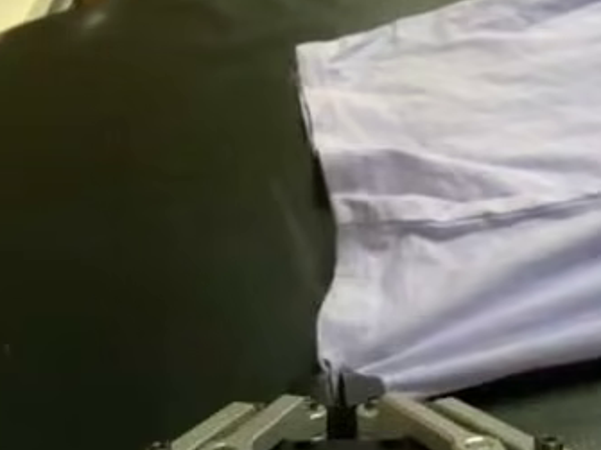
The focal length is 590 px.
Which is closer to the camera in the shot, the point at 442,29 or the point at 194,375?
the point at 194,375

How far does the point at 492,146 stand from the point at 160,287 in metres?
0.19

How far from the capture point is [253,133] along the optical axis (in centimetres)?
40.4

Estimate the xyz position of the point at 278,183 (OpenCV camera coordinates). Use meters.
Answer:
(-0.013, -0.024, 0.359)

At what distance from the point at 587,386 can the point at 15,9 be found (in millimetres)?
748

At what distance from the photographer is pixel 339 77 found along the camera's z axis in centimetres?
40.5

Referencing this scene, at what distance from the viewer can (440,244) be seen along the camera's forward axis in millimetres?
279

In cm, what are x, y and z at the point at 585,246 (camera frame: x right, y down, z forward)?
(12.9, 1.0, 26.3)

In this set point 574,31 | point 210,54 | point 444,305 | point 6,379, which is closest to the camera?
point 444,305

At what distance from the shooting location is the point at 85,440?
0.865 ft

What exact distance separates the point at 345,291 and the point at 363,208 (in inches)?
1.94

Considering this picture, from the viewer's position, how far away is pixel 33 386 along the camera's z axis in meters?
0.29

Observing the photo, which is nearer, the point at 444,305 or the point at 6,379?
the point at 444,305

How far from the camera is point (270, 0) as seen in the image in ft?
1.79

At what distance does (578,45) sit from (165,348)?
0.977 feet

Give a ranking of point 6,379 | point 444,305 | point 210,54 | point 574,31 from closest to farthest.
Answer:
point 444,305 → point 6,379 → point 574,31 → point 210,54

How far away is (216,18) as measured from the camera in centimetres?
54.7

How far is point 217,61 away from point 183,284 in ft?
0.78

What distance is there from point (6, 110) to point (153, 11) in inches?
6.79

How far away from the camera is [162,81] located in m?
0.49

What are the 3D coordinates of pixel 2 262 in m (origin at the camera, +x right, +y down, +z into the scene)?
(-0.188, 0.024, 0.375)

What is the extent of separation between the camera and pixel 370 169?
32.1 cm
